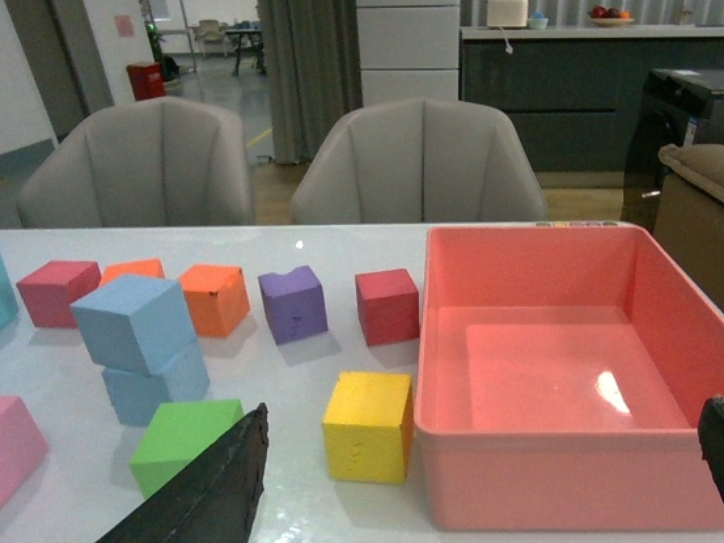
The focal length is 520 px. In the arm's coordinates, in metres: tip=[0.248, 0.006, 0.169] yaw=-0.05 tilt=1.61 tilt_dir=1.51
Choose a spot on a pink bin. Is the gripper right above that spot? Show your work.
Pink bin: at (563, 470)
Going straight down, the gripper lands: below the image
Error right in the image ≈ 0.077 m
Error up in the image ≈ 0.162 m
Image right, in the arm's axes = (cos(yaw), sin(yaw)) = (cos(-0.05), sin(-0.05)) = (0.999, -0.050)
Image up, in the arm's axes = (-sin(yaw), cos(yaw)) = (0.050, 0.999)
Move = error right × image right + error up × image up = 0.077 × (0.999, -0.050) + 0.162 × (0.050, 0.999) = (0.085, 0.158) m
Goal = tip + move = (0.248, 0.006) + (0.085, 0.158) = (0.333, 0.164) m
Length of the move = √(0.085² + 0.158²) = 0.179 m
Lined up (within 0.02 m)? 0.179 ≥ 0.02, so no
